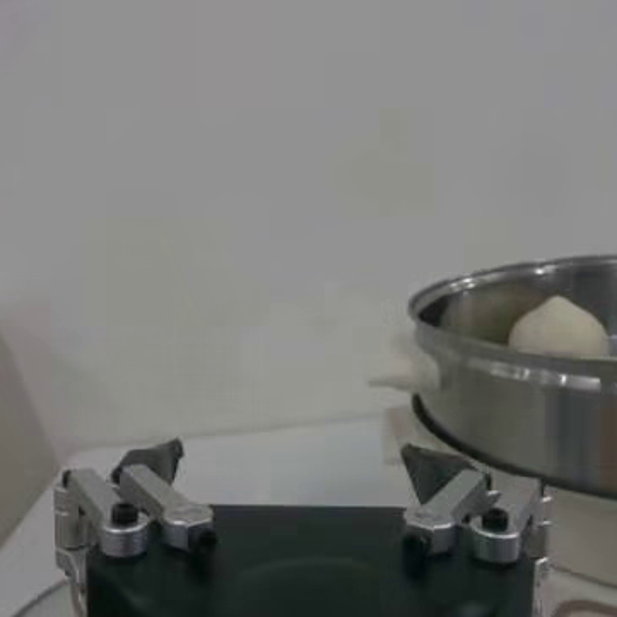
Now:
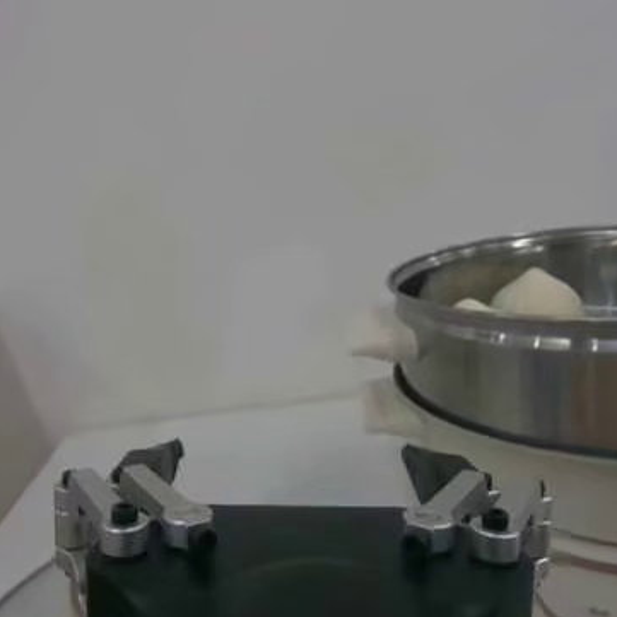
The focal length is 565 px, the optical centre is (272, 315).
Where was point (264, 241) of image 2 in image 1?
[276, 260]
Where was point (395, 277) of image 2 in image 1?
[416, 303]
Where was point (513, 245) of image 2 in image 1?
[536, 271]
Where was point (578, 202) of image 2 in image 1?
[597, 226]
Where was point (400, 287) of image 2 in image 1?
[421, 315]
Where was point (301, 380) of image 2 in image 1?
[311, 400]
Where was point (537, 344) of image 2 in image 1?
[564, 382]
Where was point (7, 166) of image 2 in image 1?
[21, 179]
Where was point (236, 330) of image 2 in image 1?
[247, 348]
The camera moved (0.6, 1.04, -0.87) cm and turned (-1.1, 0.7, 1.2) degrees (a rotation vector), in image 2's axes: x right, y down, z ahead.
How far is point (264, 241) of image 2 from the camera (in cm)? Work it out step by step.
Match in image 1: (276, 260)
Lens distortion: small
Without the rotation = (276, 260) rotated by (1.1, -0.7, -1.2) degrees = (268, 249)
Parallax in y = 249 − 241 = 8 px, too small to triangulate
Depth by eye ≈ 71.5 cm
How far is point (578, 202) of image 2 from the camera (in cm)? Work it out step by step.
Match in image 1: (597, 226)
Lens distortion: small
Without the rotation = (597, 226) rotated by (1.1, -0.7, -1.2) degrees = (587, 209)
Parallax in x = 587 − 578 = 9 px, too small to triangulate
Depth by eye ≈ 70.5 cm
